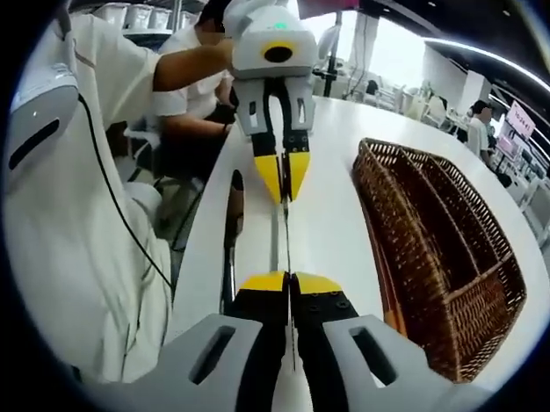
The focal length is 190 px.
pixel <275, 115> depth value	42 centimetres
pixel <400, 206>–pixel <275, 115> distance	37 centimetres
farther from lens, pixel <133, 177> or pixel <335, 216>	pixel <133, 177>
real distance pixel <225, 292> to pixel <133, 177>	154 centimetres
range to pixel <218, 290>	14 centimetres
